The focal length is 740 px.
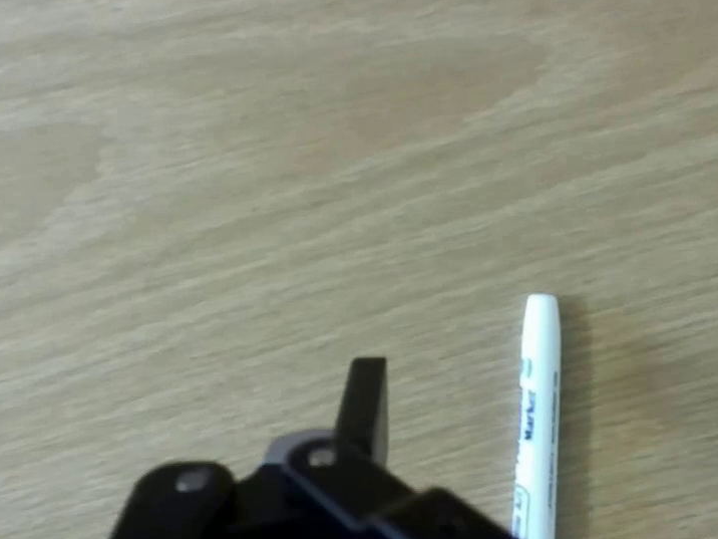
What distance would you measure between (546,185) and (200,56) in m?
0.105

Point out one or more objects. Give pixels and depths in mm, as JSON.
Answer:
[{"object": "marker", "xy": [541, 423], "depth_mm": 208}]

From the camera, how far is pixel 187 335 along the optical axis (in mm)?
220

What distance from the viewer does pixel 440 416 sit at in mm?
217

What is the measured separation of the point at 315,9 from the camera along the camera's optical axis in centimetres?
21.5

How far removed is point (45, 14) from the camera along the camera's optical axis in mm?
219

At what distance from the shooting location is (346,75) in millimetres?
215

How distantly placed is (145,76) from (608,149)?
0.134 metres

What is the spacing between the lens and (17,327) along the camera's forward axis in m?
0.222

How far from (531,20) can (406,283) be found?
3.33 inches

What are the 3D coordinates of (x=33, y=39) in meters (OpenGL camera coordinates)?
(-0.089, 0.063, -0.219)

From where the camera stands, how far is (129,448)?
222mm

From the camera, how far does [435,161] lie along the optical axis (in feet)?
0.704

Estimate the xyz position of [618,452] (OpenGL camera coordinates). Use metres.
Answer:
(0.079, -0.056, -0.215)

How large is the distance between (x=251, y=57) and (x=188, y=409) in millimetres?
102
